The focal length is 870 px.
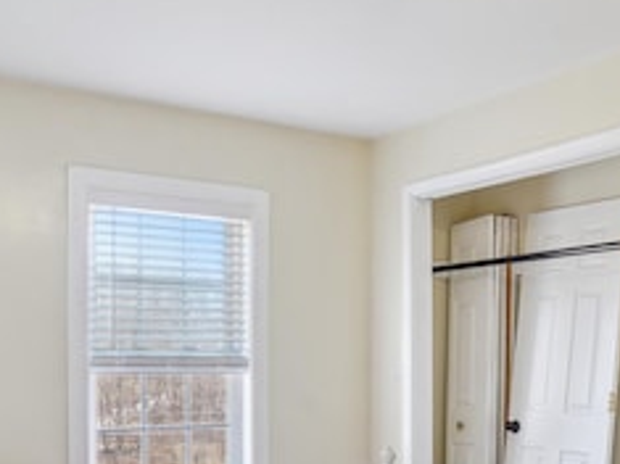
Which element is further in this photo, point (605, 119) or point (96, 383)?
point (96, 383)

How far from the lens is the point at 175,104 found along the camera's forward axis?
161 inches

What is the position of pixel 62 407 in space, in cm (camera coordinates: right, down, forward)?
(-99, 73, 374)

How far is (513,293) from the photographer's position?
4321mm

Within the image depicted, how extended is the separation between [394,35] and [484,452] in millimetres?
2211

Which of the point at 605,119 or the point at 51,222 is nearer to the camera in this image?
the point at 605,119

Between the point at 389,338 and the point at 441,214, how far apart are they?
81cm

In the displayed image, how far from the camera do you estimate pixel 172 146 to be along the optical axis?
411cm

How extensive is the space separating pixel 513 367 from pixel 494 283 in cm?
44

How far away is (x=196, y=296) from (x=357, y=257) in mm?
847

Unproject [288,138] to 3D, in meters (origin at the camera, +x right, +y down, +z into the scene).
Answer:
(-0.08, -0.43, 4.39)

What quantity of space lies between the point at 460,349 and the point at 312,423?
0.90 m

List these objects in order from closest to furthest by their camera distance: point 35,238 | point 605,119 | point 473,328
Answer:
1. point 605,119
2. point 35,238
3. point 473,328

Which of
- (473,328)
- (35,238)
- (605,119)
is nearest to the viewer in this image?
(605,119)

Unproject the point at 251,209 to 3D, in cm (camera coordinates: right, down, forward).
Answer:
(-25, -9, 423)

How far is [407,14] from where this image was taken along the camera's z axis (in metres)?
2.93

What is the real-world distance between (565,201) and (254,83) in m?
1.59

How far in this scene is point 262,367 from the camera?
4.13m

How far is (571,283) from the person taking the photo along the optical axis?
398 cm

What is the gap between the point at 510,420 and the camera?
417cm

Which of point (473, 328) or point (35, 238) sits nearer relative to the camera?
point (35, 238)

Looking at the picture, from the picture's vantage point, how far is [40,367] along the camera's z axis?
3724 millimetres

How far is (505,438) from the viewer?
13.8 ft
